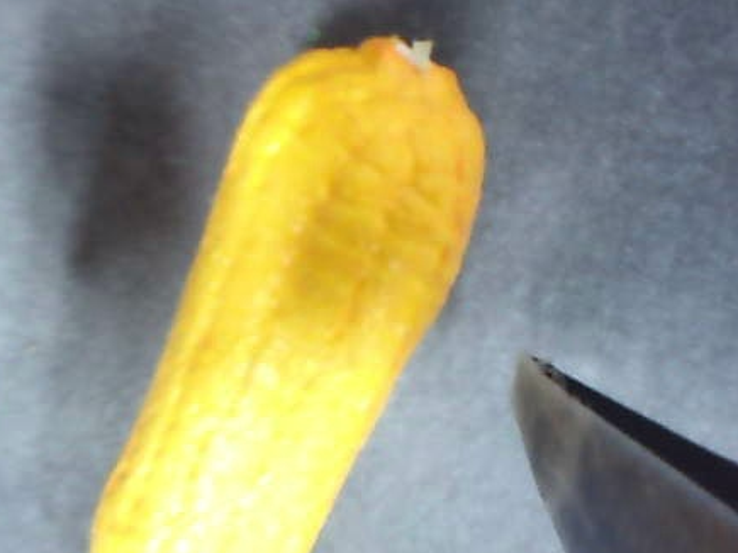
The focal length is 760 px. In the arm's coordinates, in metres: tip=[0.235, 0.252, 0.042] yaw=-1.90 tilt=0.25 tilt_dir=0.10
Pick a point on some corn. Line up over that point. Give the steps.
Corn: pixel (287, 380)
Where the gripper would land: (272, 408)
Error right in the image ≈ 0.003 m
Error up in the image ≈ 0.007 m
Image right, in the arm's axes = (cos(yaw), sin(yaw)) = (cos(-1.90), sin(-1.90)) = (-0.323, -0.946)
Image up, in the arm's axes = (-sin(yaw), cos(yaw)) = (0.946, -0.323)
Move = error right · image right + error up · image up = 0.003 · (-0.323, -0.946) + 0.007 · (0.946, -0.323) = (0.006, -0.005) m
Target = tip + move = (0.235, 0.252) + (0.006, -0.005) = (0.241, 0.247) m
Distance to move = √(0.006² + (-0.005)²) = 0.008 m
Lined up to begin with (within 0.02 m)? 0.008 < 0.02, so yes
